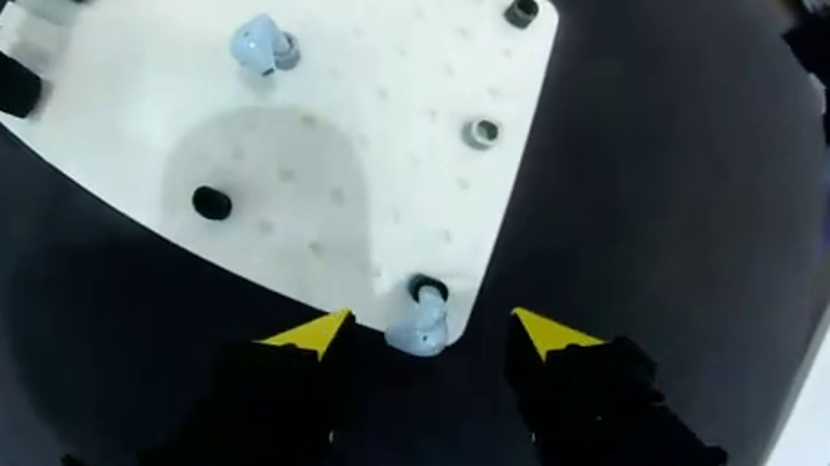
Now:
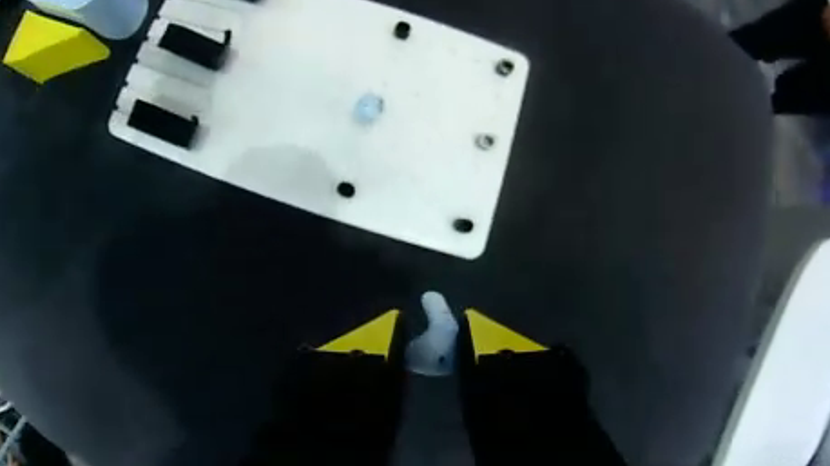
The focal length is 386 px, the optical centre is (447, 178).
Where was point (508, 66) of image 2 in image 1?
[527, 8]
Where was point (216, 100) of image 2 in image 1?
[73, 44]
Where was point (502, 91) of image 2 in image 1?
[517, 46]
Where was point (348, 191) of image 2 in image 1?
[224, 203]
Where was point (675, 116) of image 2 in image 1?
[740, 123]
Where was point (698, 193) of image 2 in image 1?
[763, 228]
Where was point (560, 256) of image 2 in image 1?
[595, 330]
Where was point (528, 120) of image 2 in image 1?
[555, 103]
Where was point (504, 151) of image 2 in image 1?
[517, 150]
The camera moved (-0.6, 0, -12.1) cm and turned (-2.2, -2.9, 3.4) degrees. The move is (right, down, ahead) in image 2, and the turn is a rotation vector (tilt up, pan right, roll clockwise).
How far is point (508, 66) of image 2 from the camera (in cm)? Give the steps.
Match in image 1: (527, 8)
Lens distortion: too large to triangulate
Depth by eye ≈ 27.5 cm
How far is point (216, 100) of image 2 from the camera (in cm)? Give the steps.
Match in image 1: (73, 44)
Lens distortion: too large to triangulate
Depth by eye ≈ 23.0 cm
